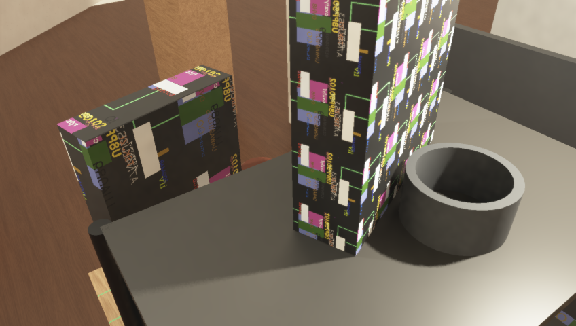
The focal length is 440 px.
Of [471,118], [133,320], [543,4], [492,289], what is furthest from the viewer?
[543,4]

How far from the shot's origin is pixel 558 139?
771mm

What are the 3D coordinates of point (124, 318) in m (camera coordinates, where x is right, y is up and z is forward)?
(-0.165, -0.157, 0.444)

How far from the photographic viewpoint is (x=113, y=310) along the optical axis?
1.968 ft

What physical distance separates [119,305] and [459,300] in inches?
12.36

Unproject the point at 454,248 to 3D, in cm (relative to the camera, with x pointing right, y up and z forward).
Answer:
(13.1, -6.8, 34.5)

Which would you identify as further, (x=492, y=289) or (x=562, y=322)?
(x=562, y=322)

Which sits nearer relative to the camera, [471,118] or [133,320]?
[133,320]

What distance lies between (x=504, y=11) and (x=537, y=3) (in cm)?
14.0

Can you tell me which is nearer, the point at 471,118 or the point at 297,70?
the point at 297,70

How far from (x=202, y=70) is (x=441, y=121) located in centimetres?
29.8

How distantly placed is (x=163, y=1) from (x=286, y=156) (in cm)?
196.9

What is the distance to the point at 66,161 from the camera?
2148mm

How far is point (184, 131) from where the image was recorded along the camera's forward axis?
512 mm

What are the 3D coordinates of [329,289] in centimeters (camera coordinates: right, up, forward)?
(3.0, -9.3, 32.4)

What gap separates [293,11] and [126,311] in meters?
0.336

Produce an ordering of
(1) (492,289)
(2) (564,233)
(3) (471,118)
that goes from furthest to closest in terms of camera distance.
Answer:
(3) (471,118), (2) (564,233), (1) (492,289)

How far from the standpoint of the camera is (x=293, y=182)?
1.131 feet

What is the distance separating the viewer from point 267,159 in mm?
689

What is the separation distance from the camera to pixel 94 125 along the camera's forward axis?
0.443 m

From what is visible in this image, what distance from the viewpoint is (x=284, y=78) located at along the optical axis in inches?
113.89

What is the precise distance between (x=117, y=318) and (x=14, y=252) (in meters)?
1.345

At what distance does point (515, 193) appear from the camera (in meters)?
0.335
